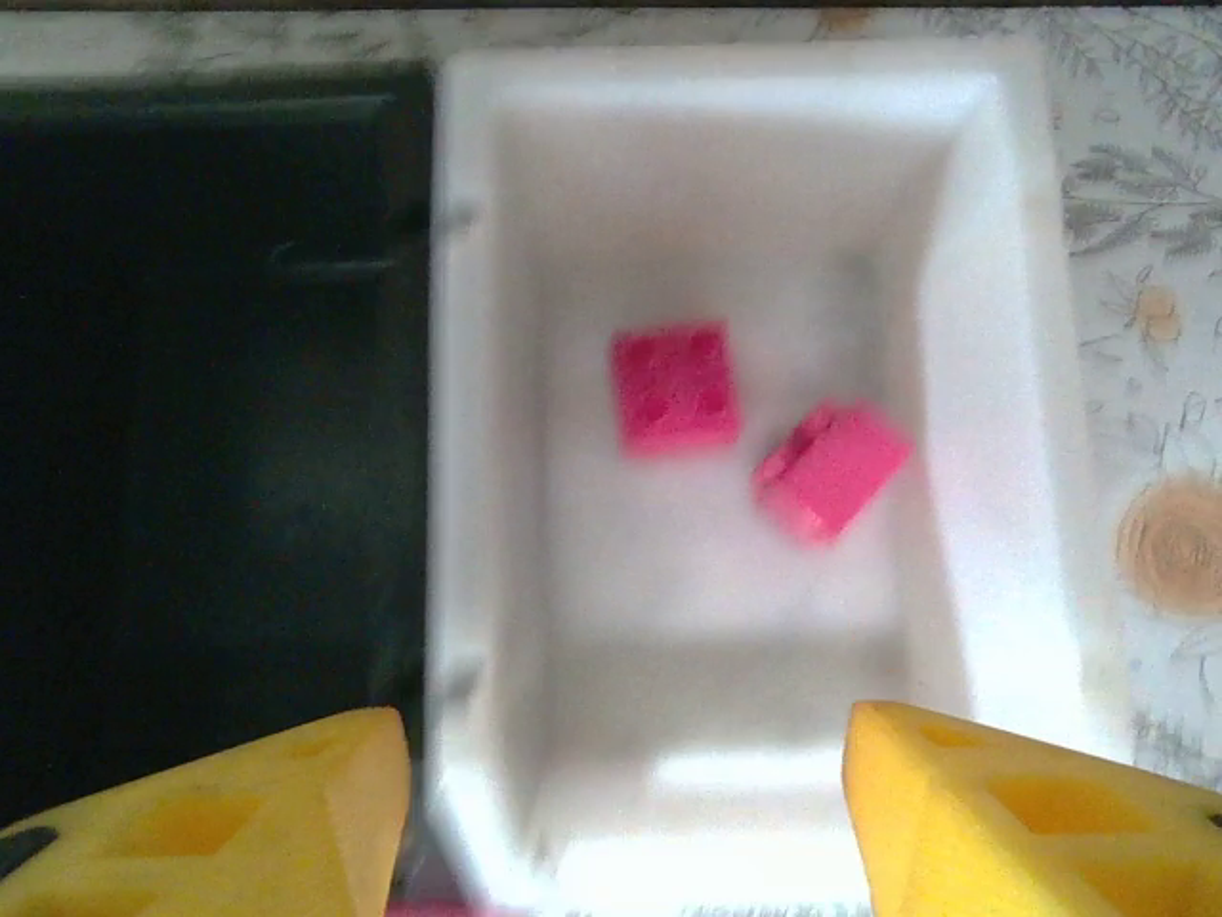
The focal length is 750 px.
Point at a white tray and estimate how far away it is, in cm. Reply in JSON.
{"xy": [652, 663], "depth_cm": 20.7}
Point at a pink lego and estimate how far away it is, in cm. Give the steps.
Pixel: (676, 400)
Opposite edges: (667, 328), (683, 447)
Span in pixels = √((683 - 667)² + (447 - 328)²) = 120 px
Physical span ≈ 3.2 cm
Distance from the camera = focal length × physical span / span in pixels = 750 × 3.2 / 120 = 20.0 cm
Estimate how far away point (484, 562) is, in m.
0.135
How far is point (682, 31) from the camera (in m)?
0.238
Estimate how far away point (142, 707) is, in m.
0.206
